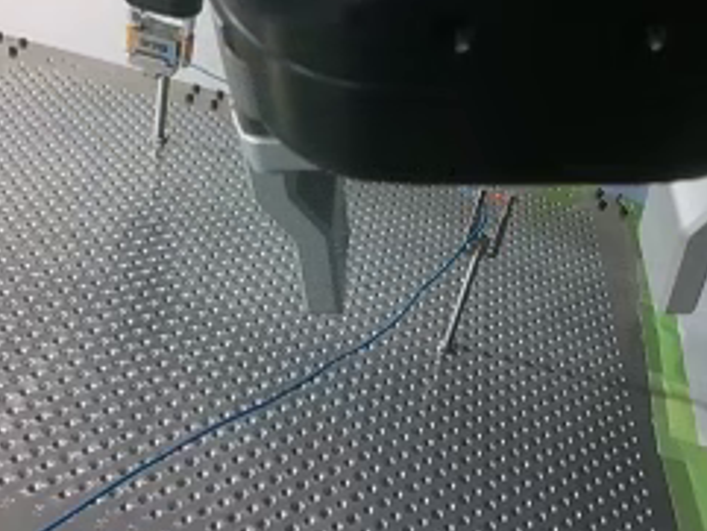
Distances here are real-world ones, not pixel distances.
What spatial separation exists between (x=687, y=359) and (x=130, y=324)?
1.758ft

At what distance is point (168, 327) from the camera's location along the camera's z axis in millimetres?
759

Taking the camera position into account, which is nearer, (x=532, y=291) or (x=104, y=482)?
(x=104, y=482)

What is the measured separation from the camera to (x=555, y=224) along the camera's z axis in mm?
1041

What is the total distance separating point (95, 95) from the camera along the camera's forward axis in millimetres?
1060

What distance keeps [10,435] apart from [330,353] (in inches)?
10.10

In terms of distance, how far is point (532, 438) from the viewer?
734 mm

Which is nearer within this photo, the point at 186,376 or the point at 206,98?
the point at 186,376

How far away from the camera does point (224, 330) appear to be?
0.768 metres

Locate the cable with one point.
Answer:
[242, 415]

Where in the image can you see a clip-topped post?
(464,280)

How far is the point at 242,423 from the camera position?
0.686 m

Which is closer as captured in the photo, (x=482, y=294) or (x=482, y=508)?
(x=482, y=508)

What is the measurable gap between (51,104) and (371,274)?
0.422 m

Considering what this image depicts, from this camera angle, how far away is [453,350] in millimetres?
808

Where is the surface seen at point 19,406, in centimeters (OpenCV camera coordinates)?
(-23.6, 10.0, 65.8)

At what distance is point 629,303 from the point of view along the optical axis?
0.934 m

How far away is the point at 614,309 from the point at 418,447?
0.330m

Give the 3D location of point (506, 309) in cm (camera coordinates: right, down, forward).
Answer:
(15.2, 4.4, 88.1)
